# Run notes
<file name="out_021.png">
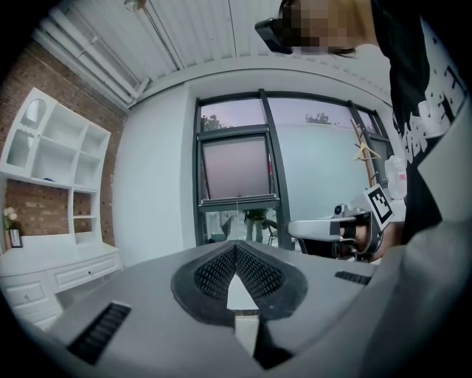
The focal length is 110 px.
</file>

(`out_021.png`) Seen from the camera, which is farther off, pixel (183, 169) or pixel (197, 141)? Pixel (197, 141)
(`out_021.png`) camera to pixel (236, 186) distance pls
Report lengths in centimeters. 132.0 cm
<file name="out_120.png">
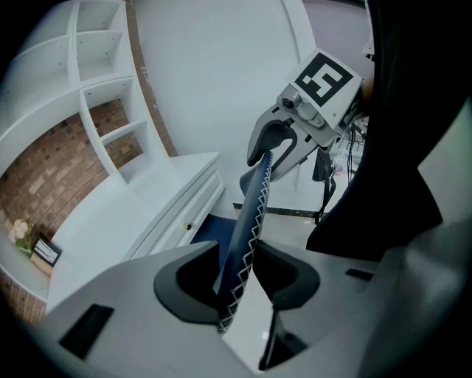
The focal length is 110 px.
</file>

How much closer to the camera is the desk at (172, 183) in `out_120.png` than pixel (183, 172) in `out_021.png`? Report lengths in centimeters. 68.3 cm
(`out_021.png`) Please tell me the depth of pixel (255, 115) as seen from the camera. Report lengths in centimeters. 135.1 cm
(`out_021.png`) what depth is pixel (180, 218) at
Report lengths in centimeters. 89.1 cm
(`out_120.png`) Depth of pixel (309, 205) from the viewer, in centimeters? 84.0 cm
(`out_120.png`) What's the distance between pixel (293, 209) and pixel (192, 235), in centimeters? 89.5 cm
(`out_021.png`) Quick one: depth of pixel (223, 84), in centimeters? 119.9 cm
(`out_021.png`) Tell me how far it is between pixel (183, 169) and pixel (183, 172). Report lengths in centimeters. 2.9 cm
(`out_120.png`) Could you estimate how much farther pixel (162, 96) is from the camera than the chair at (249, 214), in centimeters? 54.5 cm
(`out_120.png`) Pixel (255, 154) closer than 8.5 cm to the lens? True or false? False
